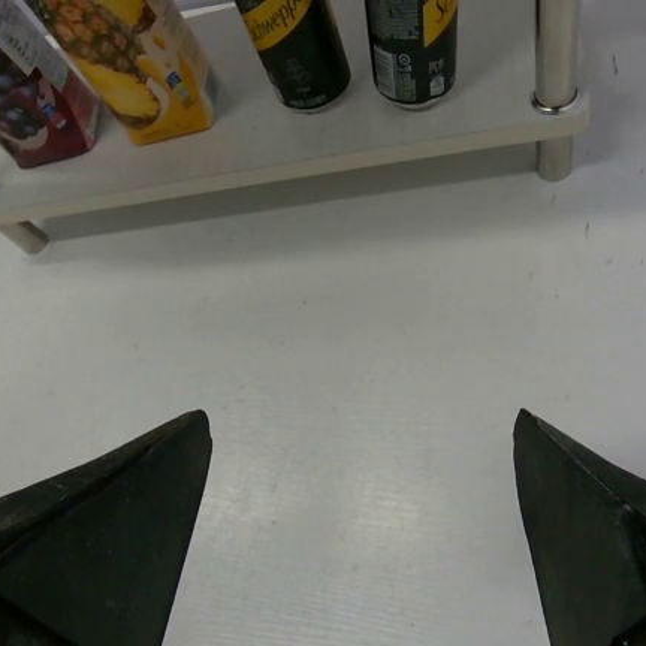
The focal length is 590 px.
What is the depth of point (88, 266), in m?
0.51
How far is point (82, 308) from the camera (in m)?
0.49
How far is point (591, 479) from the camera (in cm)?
9.8
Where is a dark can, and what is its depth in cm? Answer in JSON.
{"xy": [293, 33], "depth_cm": 36.3}
